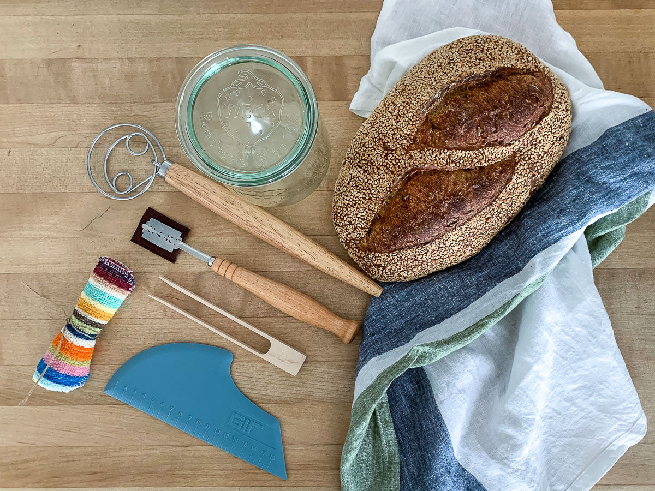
Input: Nearer to camera: the blue plastic bench scraper at [200, 401], or the spot at [490, 57]?
Output: The spot at [490, 57] sits closer.
Input: Based on this photo, what's the distance between the blue plastic bench scraper at [200, 401] and the sourdough bread loaf at [450, 157] (meters)?
Output: Straight line: 0.341 m.
Input: Find the depth of the weck glass jar at [254, 124]. Measure in meters.
Output: Somewhere near 0.502 m.
Input: What is the distance between the camera and the sourdough bread loaf at [450, 157] (meters)?
Output: That's 0.520 m.
Input: Measure the straight-line distance from the spot at [490, 57] to the weck glass jar at [254, 124]. Measure in meters.
Output: Around 0.211 m, point to point.
